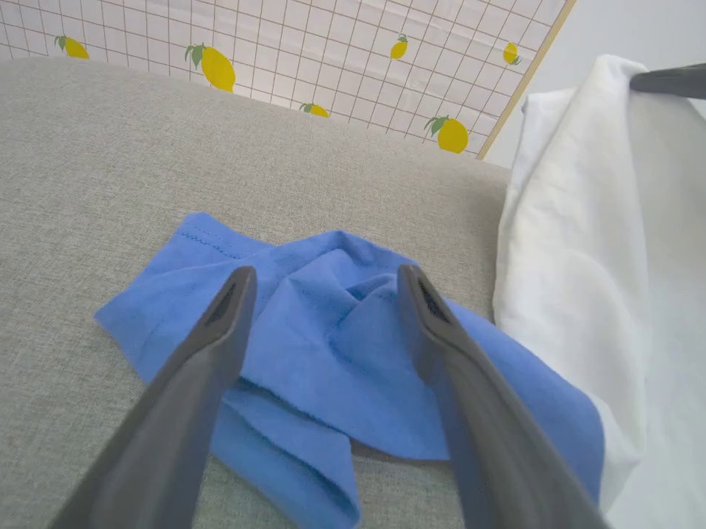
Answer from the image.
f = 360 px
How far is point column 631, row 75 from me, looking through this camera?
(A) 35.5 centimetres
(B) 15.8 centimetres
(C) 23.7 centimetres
C
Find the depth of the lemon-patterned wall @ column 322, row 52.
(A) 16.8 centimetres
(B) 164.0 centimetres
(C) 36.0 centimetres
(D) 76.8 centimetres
D
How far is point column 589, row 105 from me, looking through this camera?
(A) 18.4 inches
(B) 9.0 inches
B
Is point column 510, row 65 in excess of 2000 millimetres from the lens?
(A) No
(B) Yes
A
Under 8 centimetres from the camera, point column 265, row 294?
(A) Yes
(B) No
B
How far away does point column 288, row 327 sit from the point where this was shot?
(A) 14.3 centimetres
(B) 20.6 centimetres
A
